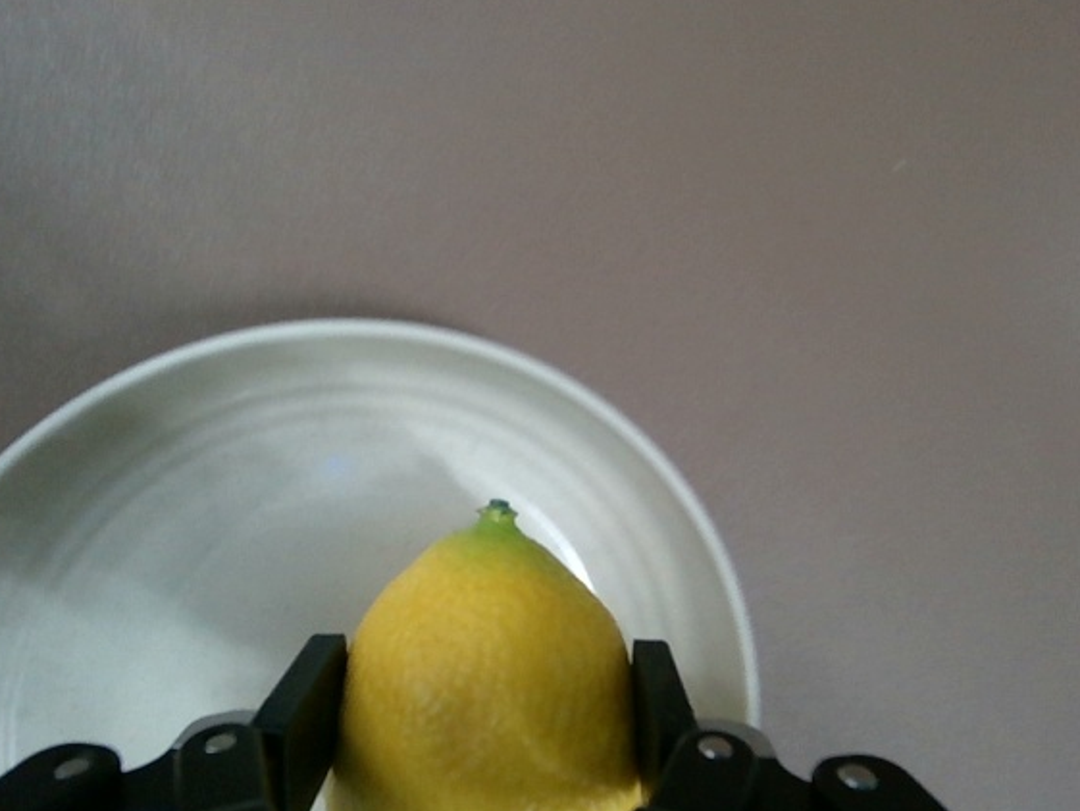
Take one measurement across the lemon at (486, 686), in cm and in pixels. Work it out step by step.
Real size: about 5.5 cm
Opposite edges: (345, 686), (630, 686)
Size in the image = 630 - 345 = 285 px
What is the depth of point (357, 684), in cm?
14.0
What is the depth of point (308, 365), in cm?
16.6
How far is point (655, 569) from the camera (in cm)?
19.4
